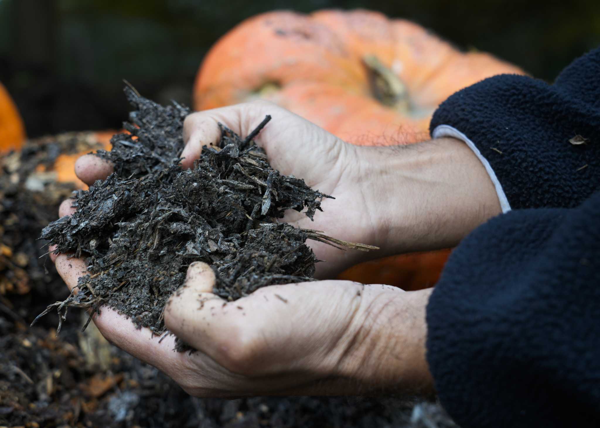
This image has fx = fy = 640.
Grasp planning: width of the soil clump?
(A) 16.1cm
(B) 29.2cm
(A)
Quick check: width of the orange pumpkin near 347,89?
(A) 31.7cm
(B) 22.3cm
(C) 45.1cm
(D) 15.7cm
(A)
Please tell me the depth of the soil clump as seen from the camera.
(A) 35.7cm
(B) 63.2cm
(A)
